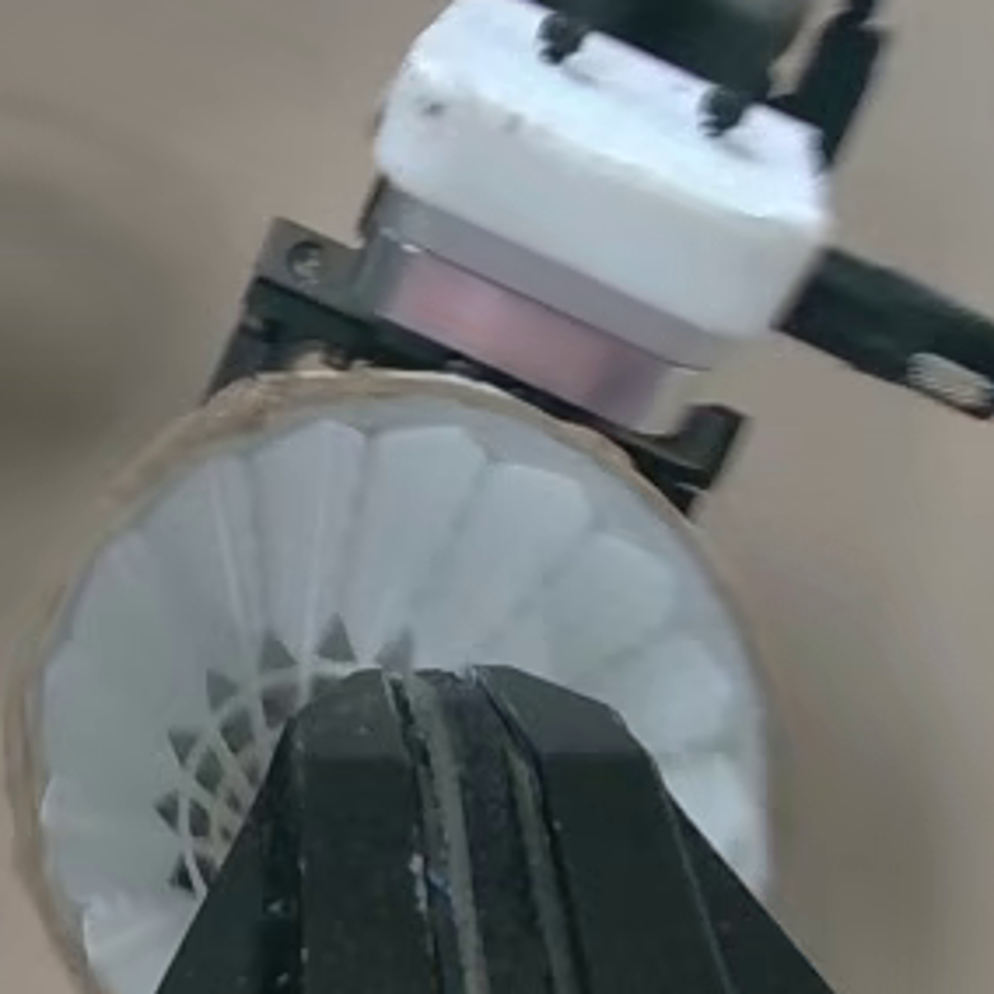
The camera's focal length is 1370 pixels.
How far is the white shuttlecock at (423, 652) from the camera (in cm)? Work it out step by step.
Real size ≈ 6.4 cm
Endpoints: (10, 741), (719, 590)
Size in pixels = √((719 − 10)² + (741 − 590)²) = 725 px
Depth = focal length × real size / size in pixels = 1370 × 6.4 / 725 = 12.1 cm
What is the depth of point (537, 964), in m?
0.063
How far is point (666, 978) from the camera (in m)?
0.063
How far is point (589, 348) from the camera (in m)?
0.147
